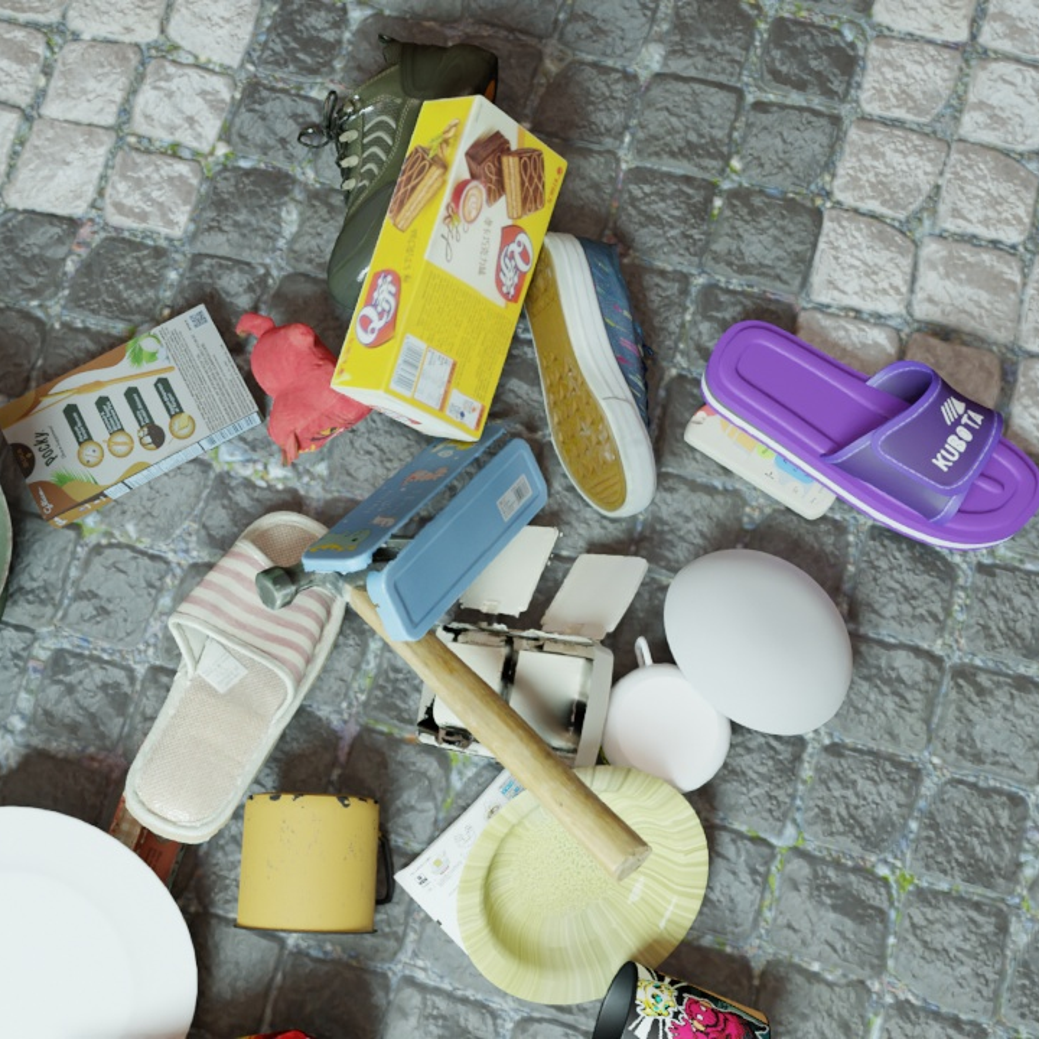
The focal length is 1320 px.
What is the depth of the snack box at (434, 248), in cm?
98.8
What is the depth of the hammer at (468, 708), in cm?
90.8
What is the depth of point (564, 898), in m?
0.916
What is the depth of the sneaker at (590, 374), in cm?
102.4
